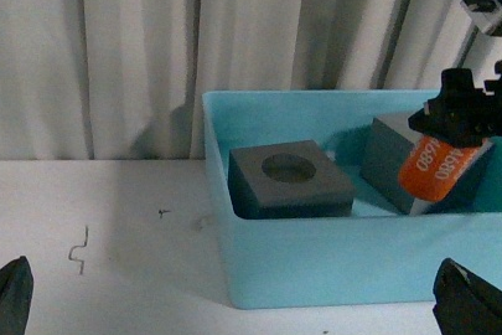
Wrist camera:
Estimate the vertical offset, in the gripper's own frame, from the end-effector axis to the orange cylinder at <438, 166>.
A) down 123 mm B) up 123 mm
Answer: A) down 123 mm
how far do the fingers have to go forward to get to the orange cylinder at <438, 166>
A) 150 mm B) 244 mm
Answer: B) 244 mm
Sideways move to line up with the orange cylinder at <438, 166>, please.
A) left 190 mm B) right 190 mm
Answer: B) right 190 mm
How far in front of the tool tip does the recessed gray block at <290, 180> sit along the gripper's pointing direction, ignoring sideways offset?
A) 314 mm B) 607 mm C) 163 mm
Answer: A) 314 mm
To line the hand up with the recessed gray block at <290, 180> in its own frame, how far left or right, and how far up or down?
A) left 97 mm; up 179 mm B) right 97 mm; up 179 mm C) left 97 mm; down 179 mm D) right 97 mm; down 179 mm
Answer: D) right 97 mm; down 179 mm
